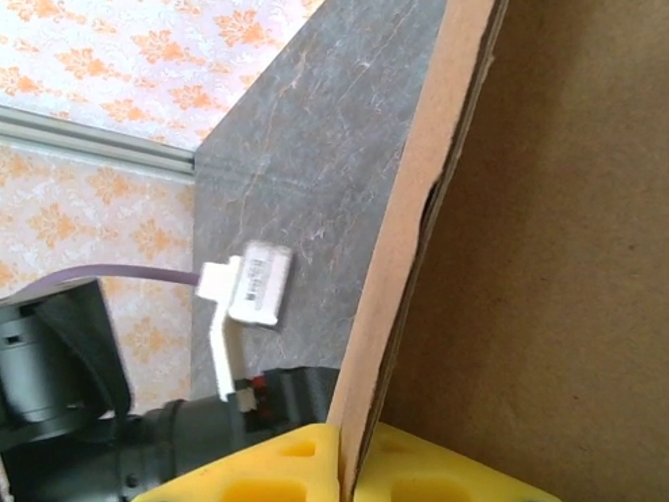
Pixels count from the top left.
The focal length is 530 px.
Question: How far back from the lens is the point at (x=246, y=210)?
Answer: ~561 mm.

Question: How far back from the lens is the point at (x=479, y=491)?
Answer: ~67 mm.

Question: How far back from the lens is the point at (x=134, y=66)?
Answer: ~599 mm.

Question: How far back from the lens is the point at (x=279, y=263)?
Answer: ~255 mm.

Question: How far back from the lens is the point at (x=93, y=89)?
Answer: ~635 mm.

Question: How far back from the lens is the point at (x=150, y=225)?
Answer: ~748 mm.

